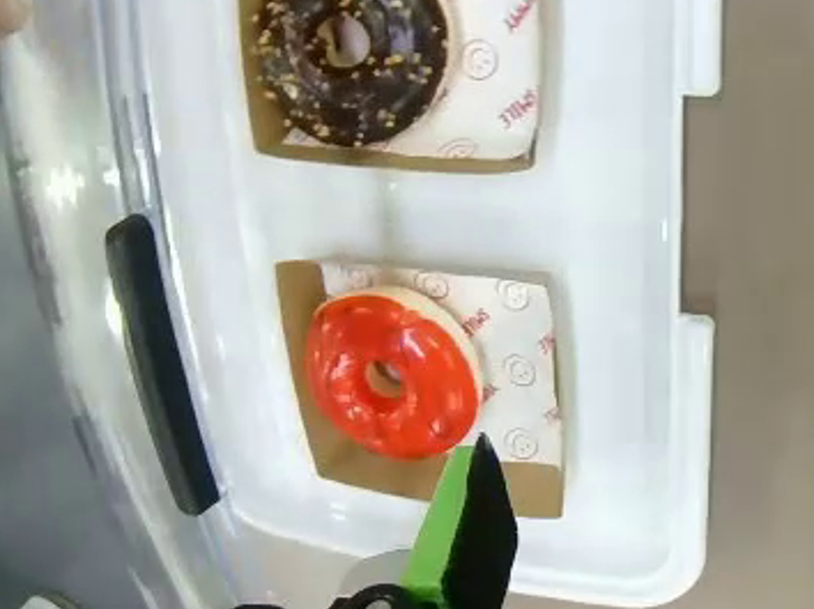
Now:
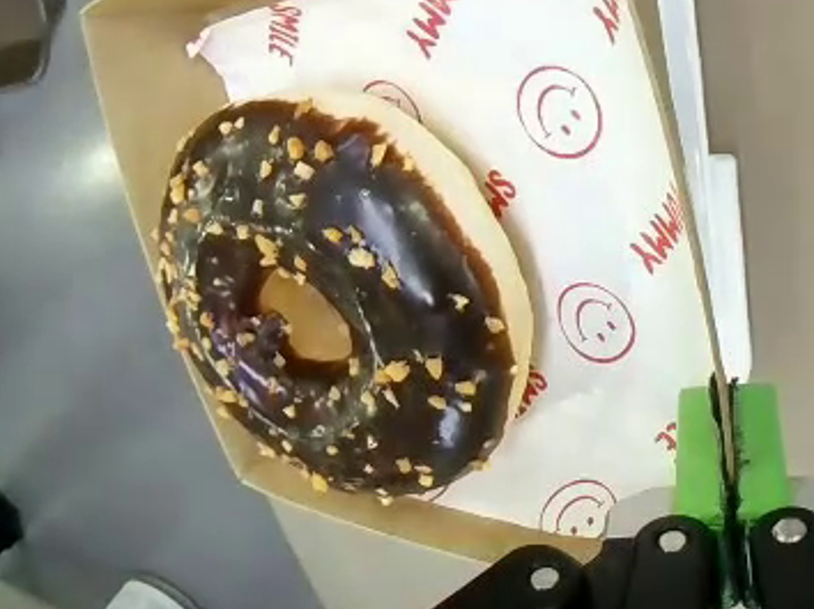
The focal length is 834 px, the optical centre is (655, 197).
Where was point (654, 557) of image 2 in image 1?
on the gripper
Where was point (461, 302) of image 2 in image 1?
moved
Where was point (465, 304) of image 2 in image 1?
moved
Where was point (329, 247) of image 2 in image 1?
moved
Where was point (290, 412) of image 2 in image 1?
moved
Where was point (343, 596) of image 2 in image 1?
out of view
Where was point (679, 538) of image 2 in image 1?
on the gripper
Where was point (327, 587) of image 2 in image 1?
out of view
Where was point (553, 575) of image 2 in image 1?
on the gripper
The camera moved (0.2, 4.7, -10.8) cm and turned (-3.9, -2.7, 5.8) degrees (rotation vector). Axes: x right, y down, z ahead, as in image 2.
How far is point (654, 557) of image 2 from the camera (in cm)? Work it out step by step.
Same point in image 1: it moves with the camera, so can't triangulate
Depth: about 10.0 cm
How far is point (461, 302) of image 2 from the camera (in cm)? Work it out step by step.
Same point in image 1: it moved, so can't triangulate
Depth: about 14.3 cm
